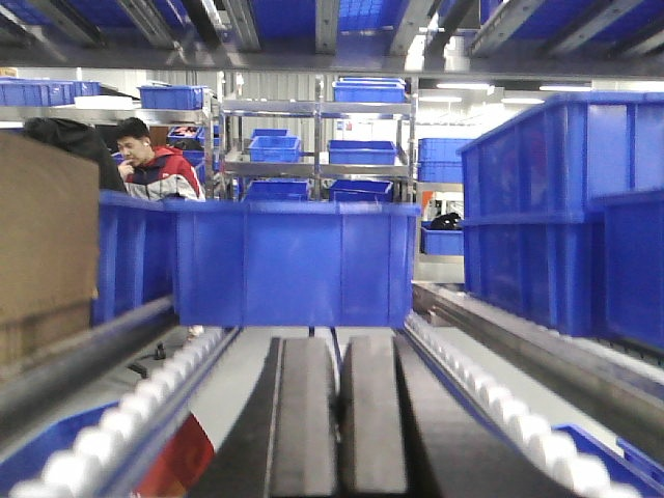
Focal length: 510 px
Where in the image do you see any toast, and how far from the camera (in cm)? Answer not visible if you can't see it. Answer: not visible
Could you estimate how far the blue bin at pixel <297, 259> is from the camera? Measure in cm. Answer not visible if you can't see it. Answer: 71.3 cm.
